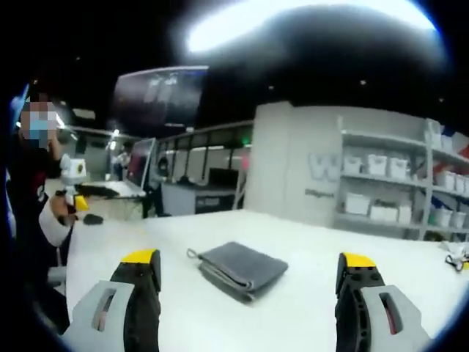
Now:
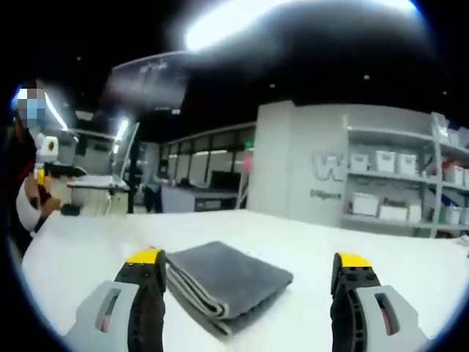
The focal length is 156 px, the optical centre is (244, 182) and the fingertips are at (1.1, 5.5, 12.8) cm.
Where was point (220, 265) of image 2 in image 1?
[240, 258]
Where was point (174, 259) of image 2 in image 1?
[208, 257]
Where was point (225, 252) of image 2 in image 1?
[241, 249]
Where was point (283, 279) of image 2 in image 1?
[281, 267]
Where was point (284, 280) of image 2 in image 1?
[281, 268]
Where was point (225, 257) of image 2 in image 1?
[242, 253]
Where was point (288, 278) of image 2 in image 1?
[284, 266]
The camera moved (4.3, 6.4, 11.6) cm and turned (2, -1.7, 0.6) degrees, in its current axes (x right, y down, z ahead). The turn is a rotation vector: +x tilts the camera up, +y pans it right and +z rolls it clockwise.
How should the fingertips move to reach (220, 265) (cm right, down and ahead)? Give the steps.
Same point in image 1: (240, 258)
Lens distortion: too large to triangulate
Depth by eye ~ 23.9 cm
Right of the camera ~ -4.1 cm
Down from the camera ~ 14.1 cm
From the fingertips = (right, down, depth) - fingertips = (-4.1, 14.1, 23.9) - (1.1, 5.5, 12.8) = (-5.2, 8.6, 11.1) cm
Between the fingers? no
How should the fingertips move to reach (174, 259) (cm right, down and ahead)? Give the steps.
Same point in image 1: (208, 257)
Lens distortion: too large to triangulate
Depth by eye ~ 22.8 cm
Right of the camera ~ -12.2 cm
Down from the camera ~ 13.3 cm
From the fingertips = (right, down, depth) - fingertips = (-12.2, 13.3, 22.8) - (1.1, 5.5, 12.8) = (-13.3, 7.8, 10.0) cm
Between the fingers? no
